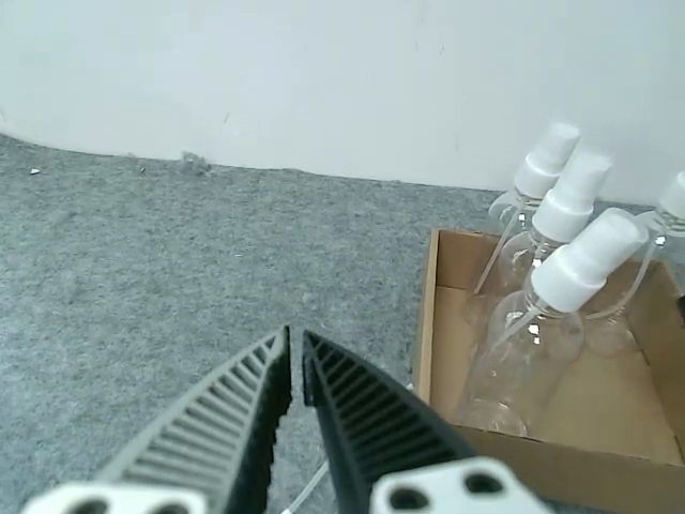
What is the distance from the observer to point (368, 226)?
380mm

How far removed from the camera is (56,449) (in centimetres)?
24.5

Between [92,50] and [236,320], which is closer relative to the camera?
[236,320]

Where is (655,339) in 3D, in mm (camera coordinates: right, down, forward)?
(196, 49, 301)

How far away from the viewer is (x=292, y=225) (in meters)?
0.378

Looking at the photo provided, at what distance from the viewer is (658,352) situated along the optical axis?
293 millimetres

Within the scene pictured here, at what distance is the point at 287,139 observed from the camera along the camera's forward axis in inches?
19.92

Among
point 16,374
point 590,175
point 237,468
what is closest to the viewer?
point 237,468

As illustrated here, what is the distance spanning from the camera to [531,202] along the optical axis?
26.9 centimetres

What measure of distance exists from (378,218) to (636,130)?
26.2 centimetres

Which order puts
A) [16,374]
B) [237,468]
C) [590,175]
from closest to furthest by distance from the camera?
[237,468]
[590,175]
[16,374]

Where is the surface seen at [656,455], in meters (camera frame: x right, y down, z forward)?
(0.166, 0.102, 0.252)

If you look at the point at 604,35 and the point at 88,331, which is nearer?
the point at 88,331

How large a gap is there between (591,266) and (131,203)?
0.343 m

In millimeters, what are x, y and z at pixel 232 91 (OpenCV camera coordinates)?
(-107, -169, 484)

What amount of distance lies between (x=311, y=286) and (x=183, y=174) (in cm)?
18.0

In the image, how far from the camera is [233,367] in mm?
113

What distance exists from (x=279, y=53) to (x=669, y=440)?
419 millimetres

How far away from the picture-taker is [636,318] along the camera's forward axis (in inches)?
12.39

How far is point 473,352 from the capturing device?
0.296m

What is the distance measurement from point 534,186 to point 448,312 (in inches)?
3.95

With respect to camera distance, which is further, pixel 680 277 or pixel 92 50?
pixel 92 50

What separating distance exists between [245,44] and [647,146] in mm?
385
